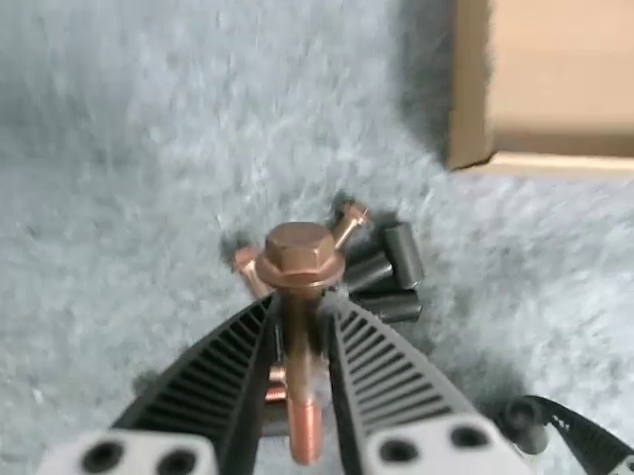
Depth reading at the grey carpet at 130,147? [mm] Tell me briefly.
=> 238 mm.
Judge whether the loose sleeves at 404,255 lies more than 400 mm away from the camera.
=> no
Does the camera see the cardboard box at 554,163 at a greater distance than the loose bolts at 349,216?
=> no
